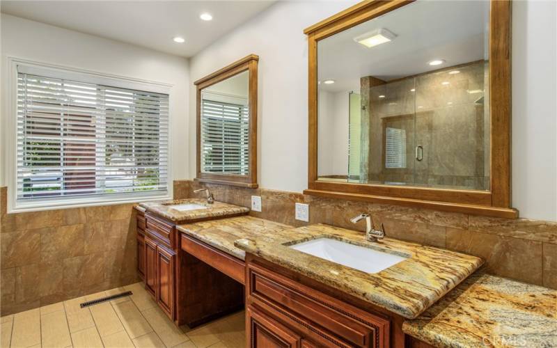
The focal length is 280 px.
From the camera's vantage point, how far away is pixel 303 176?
76.8 inches

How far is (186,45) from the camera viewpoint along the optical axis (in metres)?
2.97

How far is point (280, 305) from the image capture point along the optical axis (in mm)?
1194

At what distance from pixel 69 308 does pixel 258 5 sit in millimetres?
3061

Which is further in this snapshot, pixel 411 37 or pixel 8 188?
pixel 8 188

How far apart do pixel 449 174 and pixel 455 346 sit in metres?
0.79

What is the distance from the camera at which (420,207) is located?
1.33m

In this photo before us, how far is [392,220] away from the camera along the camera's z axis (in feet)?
4.80

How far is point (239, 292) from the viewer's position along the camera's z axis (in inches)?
97.2

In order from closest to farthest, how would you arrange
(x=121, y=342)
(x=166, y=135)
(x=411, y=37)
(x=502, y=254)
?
(x=502, y=254), (x=411, y=37), (x=121, y=342), (x=166, y=135)

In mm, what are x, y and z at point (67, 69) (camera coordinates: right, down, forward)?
(-1967, -972, 2631)

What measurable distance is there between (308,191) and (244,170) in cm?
81

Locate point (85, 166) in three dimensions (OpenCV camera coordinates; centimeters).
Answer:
(-190, -7, 277)

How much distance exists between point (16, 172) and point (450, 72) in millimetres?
3270

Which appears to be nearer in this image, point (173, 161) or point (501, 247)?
point (501, 247)

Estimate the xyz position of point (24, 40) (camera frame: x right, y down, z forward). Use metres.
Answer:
(-2.18, -1.15, 2.42)

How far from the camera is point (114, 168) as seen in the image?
2.95 m

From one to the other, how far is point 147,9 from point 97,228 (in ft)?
6.85

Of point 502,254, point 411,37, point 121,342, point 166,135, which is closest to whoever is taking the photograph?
point 502,254

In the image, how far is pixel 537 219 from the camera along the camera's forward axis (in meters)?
1.05

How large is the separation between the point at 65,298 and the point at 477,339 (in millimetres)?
3253

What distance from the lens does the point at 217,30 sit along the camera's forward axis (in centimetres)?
263
